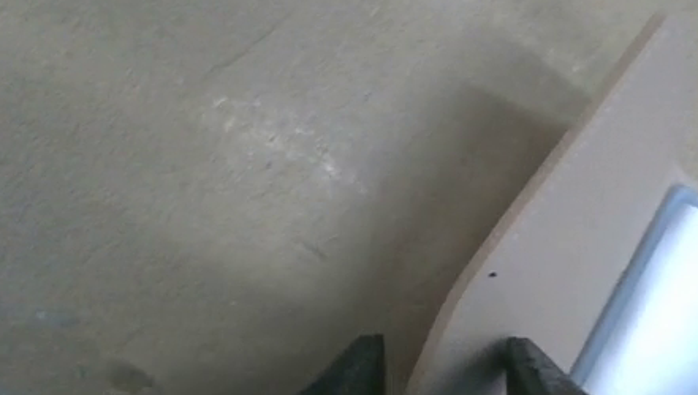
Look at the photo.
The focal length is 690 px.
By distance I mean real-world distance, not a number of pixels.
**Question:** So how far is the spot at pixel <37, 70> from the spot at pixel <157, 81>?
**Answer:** 2.3 cm.

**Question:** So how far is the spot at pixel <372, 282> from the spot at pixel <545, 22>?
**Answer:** 8.4 cm.

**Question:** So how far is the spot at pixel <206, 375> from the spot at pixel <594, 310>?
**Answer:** 10.0 cm.

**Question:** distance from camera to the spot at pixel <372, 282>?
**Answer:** 17.4 cm.

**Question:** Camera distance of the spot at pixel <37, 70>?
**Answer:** 15.5 cm.

